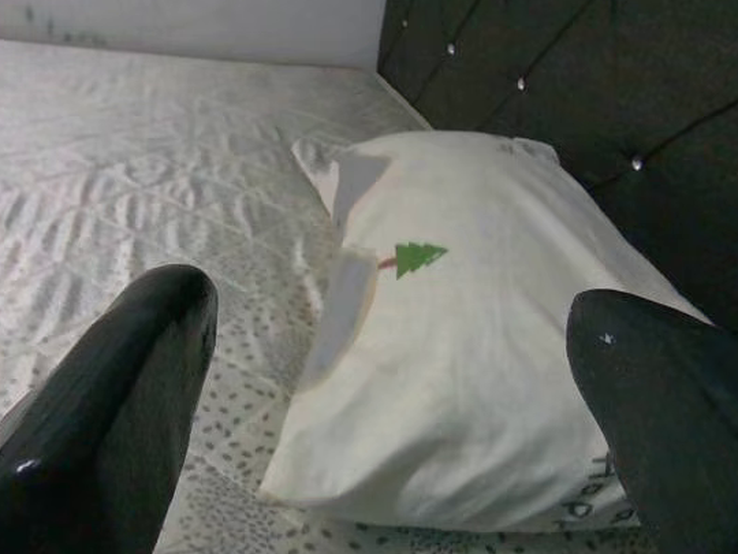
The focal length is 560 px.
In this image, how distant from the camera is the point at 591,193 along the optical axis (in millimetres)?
754

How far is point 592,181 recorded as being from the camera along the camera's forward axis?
2.456ft

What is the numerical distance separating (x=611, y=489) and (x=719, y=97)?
0.437 meters

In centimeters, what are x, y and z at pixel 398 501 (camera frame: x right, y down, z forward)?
(2.0, 14.8, 37.0)

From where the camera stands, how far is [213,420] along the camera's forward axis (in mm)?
465

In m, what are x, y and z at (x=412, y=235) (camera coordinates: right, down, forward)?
(0.038, -0.035, 0.485)

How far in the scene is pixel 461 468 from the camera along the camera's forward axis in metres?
0.362

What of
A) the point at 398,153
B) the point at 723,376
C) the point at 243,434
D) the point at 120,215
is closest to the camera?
the point at 723,376

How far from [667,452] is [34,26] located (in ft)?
5.056

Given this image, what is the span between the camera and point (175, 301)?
84mm

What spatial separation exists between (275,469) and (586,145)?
0.612 metres

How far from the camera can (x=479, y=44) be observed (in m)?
0.998

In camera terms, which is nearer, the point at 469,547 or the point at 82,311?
the point at 469,547

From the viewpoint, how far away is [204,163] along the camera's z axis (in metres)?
0.875

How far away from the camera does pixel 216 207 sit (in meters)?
0.767

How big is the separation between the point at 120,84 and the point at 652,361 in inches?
48.52

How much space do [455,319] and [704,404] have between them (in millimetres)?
331

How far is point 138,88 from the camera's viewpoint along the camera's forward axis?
110.5 centimetres

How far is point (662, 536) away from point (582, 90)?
780 mm

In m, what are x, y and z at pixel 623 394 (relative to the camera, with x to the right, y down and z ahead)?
(0.039, 0.018, 0.085)

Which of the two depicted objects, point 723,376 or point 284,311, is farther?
point 284,311

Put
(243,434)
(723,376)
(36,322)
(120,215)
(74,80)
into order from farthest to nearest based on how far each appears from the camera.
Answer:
(74,80), (120,215), (36,322), (243,434), (723,376)

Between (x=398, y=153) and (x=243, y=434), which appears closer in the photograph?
(x=243, y=434)
